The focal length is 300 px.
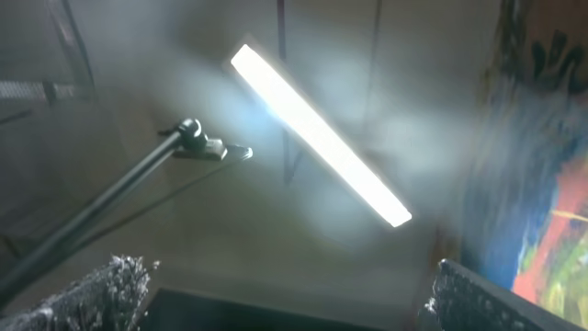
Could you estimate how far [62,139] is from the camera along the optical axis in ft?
7.973

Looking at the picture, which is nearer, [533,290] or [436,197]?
[533,290]

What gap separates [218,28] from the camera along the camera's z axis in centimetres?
163.1

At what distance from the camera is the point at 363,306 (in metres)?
2.698

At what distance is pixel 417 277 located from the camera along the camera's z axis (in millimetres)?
2365

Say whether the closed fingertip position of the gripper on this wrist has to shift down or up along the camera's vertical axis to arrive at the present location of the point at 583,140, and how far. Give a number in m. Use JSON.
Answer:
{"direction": "up", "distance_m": 0.093}

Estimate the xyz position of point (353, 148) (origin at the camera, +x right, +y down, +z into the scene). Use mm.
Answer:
(257, -64, 1239)

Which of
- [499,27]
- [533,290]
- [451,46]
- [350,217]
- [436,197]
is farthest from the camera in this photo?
[350,217]

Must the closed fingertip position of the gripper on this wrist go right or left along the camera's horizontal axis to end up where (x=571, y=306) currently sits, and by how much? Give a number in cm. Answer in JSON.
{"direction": "right", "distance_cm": 66.8}

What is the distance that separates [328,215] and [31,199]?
2.973 m

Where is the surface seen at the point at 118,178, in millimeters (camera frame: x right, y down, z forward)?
(-168, 14, 288)

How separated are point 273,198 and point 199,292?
65.18 inches

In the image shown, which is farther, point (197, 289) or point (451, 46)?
point (197, 289)

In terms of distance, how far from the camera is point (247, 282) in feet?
9.503

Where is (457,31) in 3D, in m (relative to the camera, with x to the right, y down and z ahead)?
(0.785, -0.626, 1.399)

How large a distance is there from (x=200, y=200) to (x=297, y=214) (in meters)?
0.815

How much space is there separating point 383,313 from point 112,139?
107.44 inches

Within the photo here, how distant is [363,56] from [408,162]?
2.286 feet

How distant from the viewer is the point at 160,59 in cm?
181.1

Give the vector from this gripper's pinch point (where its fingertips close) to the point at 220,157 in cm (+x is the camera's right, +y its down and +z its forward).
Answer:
(-9.8, -4.4, 32.1)

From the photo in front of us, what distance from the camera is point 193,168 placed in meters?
2.246

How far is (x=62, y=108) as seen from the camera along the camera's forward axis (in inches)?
88.10

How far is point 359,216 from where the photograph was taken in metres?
2.157

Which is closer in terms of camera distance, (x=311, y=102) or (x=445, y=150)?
(x=311, y=102)

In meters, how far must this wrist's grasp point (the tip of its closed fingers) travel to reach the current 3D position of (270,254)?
2.631

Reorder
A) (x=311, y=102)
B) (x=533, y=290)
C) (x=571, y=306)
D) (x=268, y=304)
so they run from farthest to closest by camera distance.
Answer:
(x=268, y=304), (x=311, y=102), (x=533, y=290), (x=571, y=306)

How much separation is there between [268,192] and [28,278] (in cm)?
203.5
